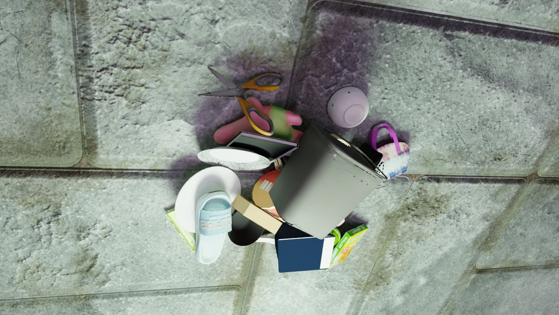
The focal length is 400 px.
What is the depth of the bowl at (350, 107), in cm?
108.1
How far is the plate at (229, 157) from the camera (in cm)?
104.9
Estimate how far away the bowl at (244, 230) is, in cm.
122.5
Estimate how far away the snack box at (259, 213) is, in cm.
115.5
